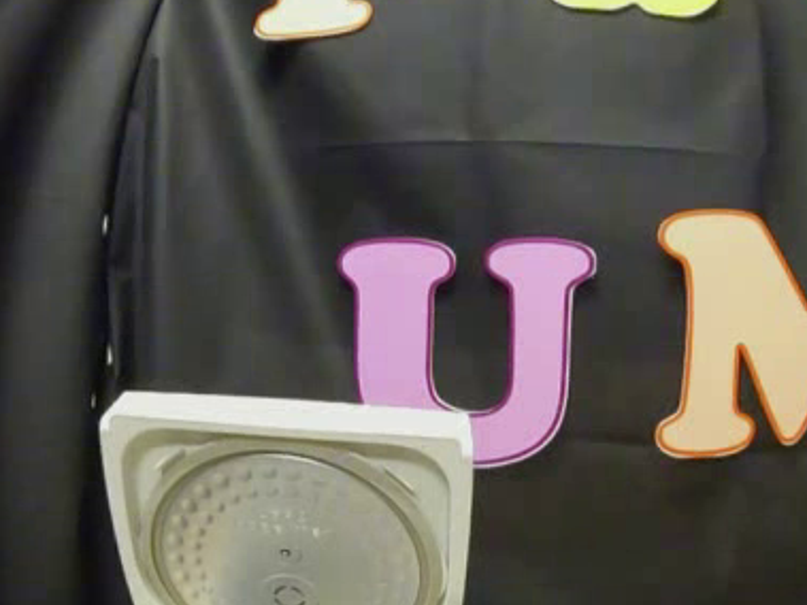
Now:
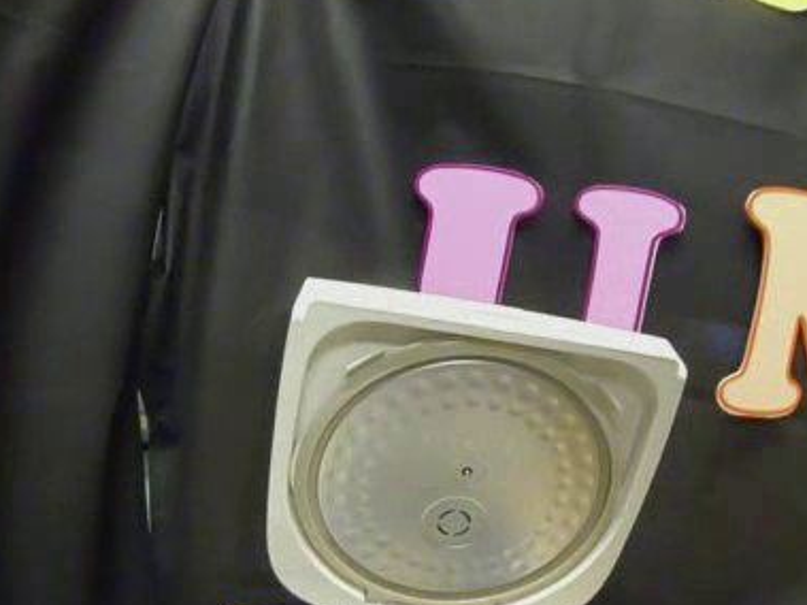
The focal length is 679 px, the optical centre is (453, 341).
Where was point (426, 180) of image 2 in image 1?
[348, 259]
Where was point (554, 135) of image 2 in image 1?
[458, 196]
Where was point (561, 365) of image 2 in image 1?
[344, 452]
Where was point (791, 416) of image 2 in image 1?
[746, 451]
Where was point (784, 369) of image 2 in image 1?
[729, 403]
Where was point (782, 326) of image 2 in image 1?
[719, 358]
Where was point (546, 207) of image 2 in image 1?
[460, 271]
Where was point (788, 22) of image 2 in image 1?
[687, 29]
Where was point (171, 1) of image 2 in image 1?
[81, 124]
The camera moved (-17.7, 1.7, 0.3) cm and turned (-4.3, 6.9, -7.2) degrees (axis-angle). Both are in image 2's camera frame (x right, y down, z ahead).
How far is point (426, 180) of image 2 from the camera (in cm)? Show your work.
In image 1: (348, 259)
Lens distortion: too large to triangulate
Depth by eye ≈ 78.8 cm
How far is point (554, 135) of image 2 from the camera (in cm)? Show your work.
In image 1: (458, 196)
Lens distortion: too large to triangulate
Depth by eye ≈ 76.1 cm
